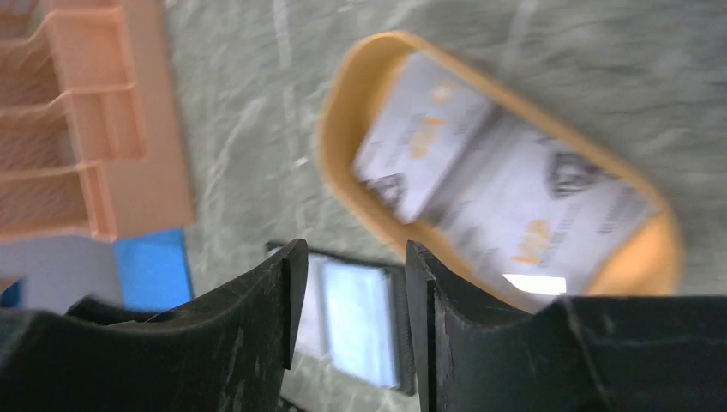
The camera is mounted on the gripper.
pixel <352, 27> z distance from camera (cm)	25.9
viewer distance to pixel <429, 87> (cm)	20.3
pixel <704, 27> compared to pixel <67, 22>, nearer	pixel <704, 27>
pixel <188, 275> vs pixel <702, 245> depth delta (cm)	33.4
